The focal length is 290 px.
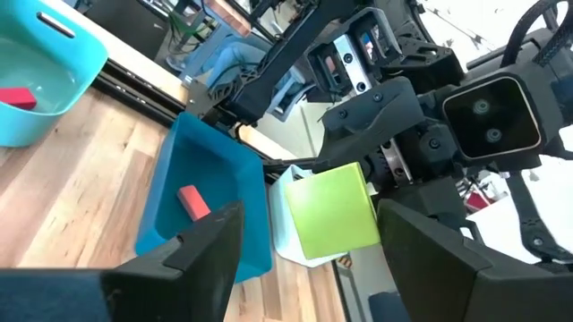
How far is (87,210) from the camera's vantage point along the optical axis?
13.66 inches

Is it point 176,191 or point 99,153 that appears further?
point 176,191

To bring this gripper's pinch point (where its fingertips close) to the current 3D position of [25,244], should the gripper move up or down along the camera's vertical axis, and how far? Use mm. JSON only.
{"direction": "down", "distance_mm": 62}

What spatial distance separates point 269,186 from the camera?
0.667m

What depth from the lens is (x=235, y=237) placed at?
0.298ft

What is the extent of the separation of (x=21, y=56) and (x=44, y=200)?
0.230 m

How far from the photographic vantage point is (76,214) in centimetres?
33.6

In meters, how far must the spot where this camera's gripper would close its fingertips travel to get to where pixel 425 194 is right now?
0.105

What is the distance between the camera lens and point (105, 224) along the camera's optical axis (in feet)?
1.157

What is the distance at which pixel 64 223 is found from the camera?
32.2 cm

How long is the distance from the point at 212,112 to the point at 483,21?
133.72 inches

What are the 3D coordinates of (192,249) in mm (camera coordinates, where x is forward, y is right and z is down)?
(67, -22, 20)

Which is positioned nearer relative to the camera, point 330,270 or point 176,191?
point 176,191

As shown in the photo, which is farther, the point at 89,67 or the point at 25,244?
the point at 89,67

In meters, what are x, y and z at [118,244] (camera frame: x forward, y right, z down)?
(0.350, -0.207, 0.099)

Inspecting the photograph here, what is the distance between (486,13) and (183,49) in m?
2.921

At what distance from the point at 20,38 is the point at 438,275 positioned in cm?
57.0

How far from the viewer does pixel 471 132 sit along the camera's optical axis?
7.17 inches

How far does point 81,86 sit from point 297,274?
47.8 centimetres

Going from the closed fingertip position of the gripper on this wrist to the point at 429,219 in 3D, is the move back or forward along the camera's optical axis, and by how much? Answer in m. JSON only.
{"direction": "back", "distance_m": 0.023}

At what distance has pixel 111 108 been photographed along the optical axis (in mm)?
470

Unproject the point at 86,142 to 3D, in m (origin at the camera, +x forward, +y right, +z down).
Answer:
(0.401, -0.282, -0.029)

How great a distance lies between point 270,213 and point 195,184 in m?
0.179

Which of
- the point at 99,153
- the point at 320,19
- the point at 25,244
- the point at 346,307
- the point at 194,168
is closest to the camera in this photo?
the point at 25,244

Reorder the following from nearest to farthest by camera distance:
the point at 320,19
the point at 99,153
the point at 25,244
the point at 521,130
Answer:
the point at 521,130 < the point at 25,244 < the point at 99,153 < the point at 320,19

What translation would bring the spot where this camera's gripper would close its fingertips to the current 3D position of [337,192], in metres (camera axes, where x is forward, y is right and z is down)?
(-0.002, 0.008, -0.008)

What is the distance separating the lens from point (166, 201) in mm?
441
